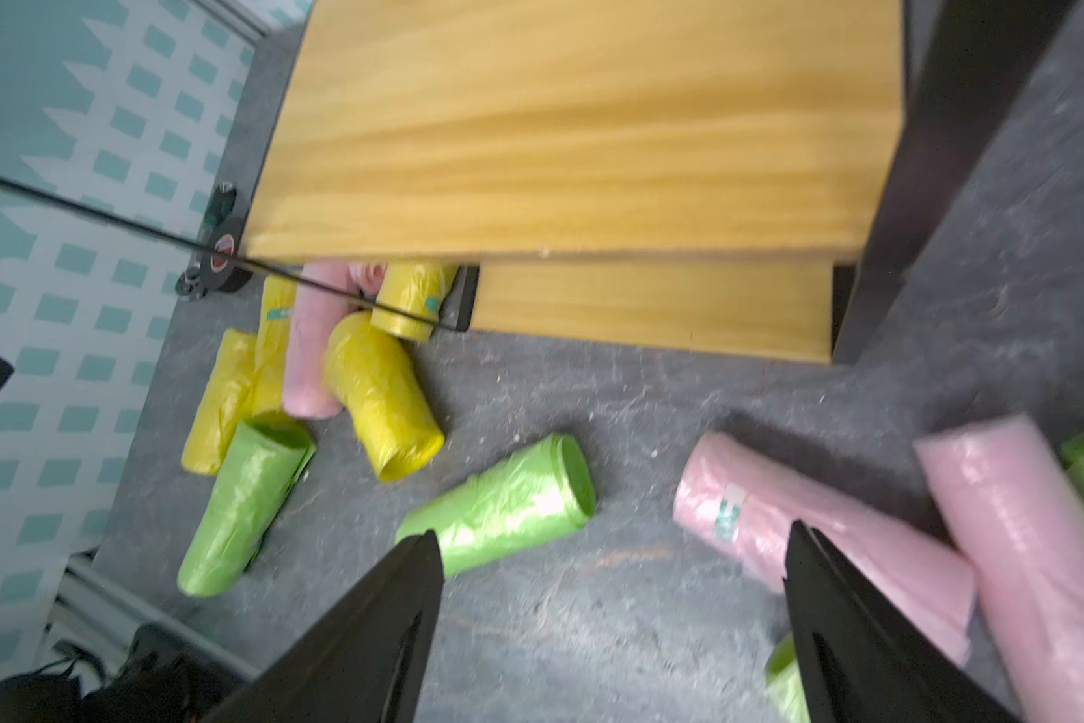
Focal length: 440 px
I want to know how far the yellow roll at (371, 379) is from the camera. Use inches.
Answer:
About 14.0 inches
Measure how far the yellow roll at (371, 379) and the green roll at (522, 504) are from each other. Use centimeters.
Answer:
About 17.1 centimeters
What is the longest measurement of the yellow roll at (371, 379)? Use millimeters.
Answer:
About 136 millimeters
